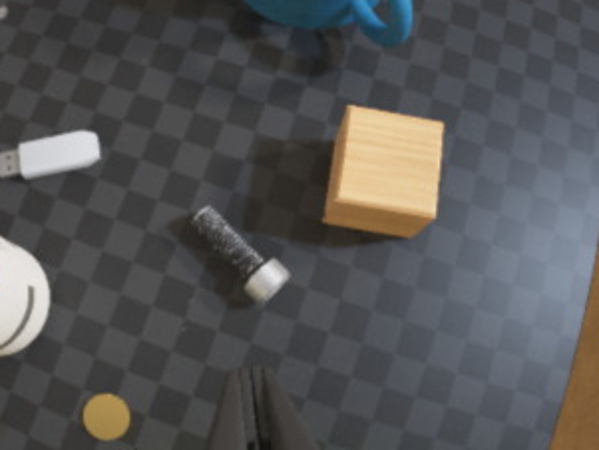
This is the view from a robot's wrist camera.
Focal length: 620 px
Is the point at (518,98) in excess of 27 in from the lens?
no
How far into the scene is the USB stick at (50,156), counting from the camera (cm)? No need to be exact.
~27 cm
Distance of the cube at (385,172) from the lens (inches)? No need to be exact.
~10 in
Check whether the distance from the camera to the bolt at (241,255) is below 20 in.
yes
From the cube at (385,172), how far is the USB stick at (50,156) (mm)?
~151 mm
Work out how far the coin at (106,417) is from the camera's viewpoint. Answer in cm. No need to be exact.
~25 cm
